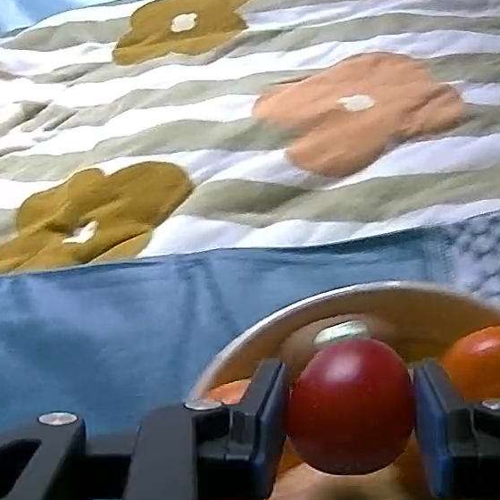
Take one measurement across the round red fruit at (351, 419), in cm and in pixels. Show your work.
Real span ~ 2.8 cm
Opposite edges: (351, 339), (351, 475)
Apparent span = 475 - 339 = 136 px
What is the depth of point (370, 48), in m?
1.020
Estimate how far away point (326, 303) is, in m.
0.356
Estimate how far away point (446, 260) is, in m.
0.417
